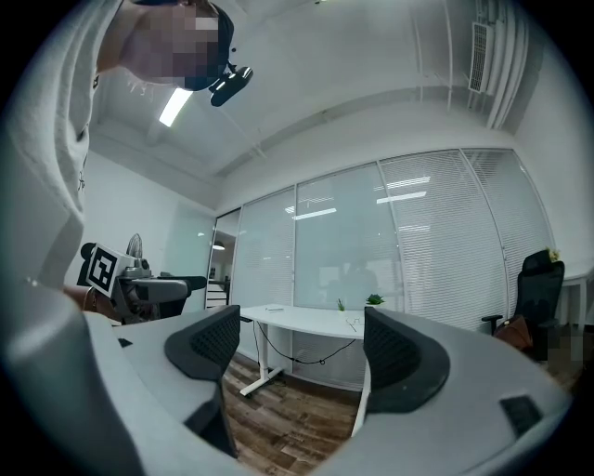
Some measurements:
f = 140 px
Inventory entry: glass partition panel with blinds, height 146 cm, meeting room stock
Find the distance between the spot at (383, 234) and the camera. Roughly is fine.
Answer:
118 centimeters
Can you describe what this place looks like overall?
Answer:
This is a fisheye view of a bright office-like room with white walls, a wood-look floor and a row of glass panels, some with blinds. A white table with a little greenery on it stands near the glass. A person wearing something on their head leans in at the upper left, and parts of a gripper fill the foreground.
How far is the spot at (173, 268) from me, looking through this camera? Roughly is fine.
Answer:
192 centimeters
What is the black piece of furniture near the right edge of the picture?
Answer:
An office chair
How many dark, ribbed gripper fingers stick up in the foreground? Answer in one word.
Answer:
Two
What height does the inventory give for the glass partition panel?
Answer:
The inventory lists its height as 146 cm.
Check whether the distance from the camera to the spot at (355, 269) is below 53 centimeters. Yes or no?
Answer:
No
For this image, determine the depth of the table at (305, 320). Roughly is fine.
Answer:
90 centimeters
